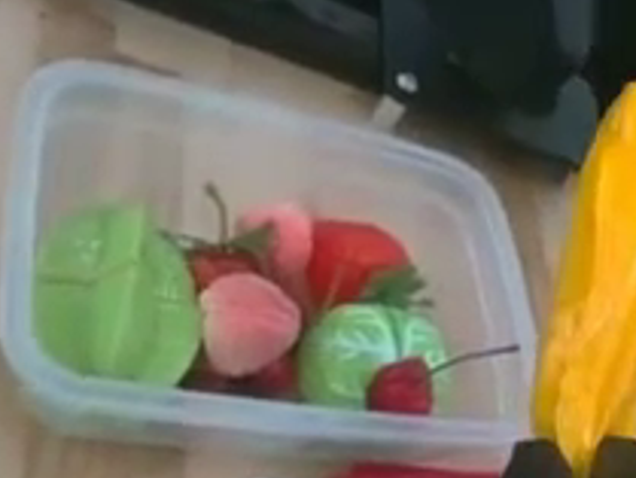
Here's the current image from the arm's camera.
distance camera point column 226, row 296
Use centimeters. Roughly is fine.

31

Let me know the depth of point column 272, row 312. Use centimeters. Roughly is fine.

31

Of point column 104, row 400 and point column 308, row 217, is the latter farther from the camera? (Y/N)

Y

Give the depth of point column 454, row 391 relative to the camera. Use centimeters. Roughly is fine.

33

depth from camera for point column 19, row 296
Use centimeters. Roughly is fine.

27

